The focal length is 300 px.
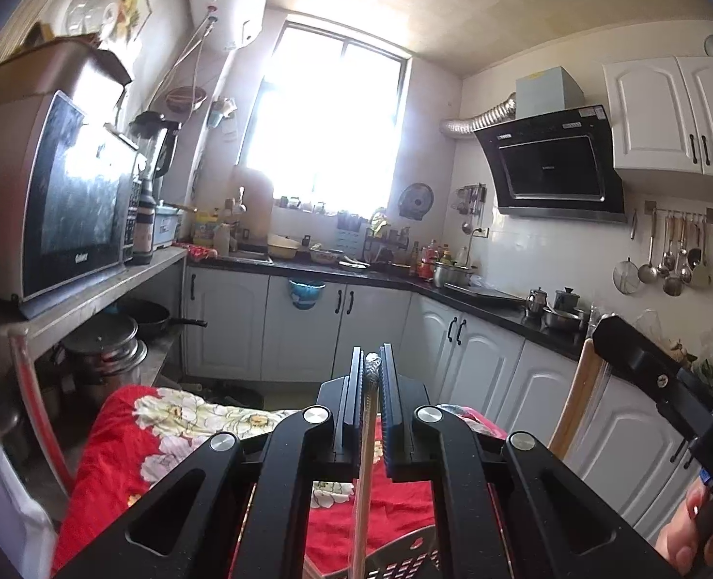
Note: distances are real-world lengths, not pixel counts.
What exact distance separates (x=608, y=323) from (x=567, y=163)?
5.147ft

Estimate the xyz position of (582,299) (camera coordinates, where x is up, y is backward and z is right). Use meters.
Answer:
(-0.053, -1.220, 1.169)

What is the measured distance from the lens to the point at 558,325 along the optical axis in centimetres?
98.1

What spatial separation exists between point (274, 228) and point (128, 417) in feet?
5.677

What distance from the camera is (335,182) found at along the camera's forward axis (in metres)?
2.094

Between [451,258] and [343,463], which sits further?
[451,258]

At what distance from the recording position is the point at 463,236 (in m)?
2.148

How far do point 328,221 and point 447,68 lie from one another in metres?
1.899

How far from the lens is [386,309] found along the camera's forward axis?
1720 mm

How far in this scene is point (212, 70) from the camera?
1264 mm

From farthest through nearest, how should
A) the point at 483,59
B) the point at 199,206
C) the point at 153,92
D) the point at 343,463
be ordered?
the point at 483,59
the point at 199,206
the point at 153,92
the point at 343,463

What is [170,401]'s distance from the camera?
1.442 feet

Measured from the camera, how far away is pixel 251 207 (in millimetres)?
1832

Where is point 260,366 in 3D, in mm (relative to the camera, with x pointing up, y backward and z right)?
(-415, -1524, -520)

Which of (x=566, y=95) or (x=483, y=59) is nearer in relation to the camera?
(x=566, y=95)

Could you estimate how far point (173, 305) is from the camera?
1249 millimetres

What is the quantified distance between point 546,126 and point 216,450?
5.526ft
